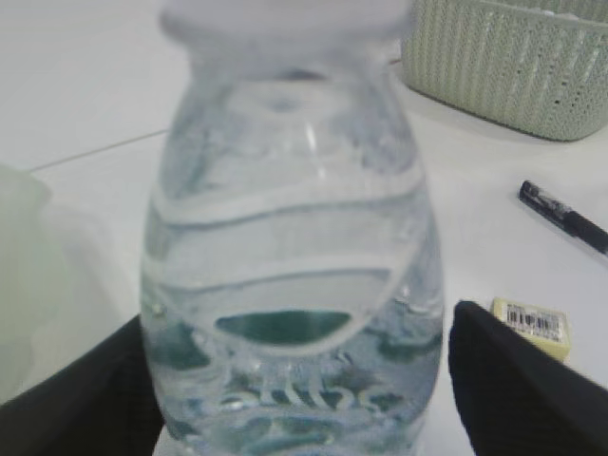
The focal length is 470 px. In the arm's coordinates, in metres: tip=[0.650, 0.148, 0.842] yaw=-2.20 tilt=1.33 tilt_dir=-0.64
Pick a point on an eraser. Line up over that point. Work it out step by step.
Eraser: at (543, 327)
Where the gripper would land: below the picture
Offset right in the picture ≈ 0.111 m
Offset up in the picture ≈ 0.070 m
Picture right, in the arm's axes = (cos(yaw), sin(yaw)) = (cos(-2.20), sin(-2.20)) = (-0.589, -0.808)
Picture up, in the arm's axes = (-sin(yaw), cos(yaw)) = (0.808, -0.589)
Move = offset right × picture right + offset up × picture up = 0.111 × (-0.589, -0.808) + 0.070 × (0.808, -0.589) = (-0.009, -0.131) m
Goal = tip + move = (0.650, 0.148) + (-0.009, -0.131) = (0.641, 0.017) m
Length of the move = √((-0.009)² + (-0.131)²) = 0.131 m
Lined up to begin with (within 0.02 m)? 0.131 ≥ 0.02, so no
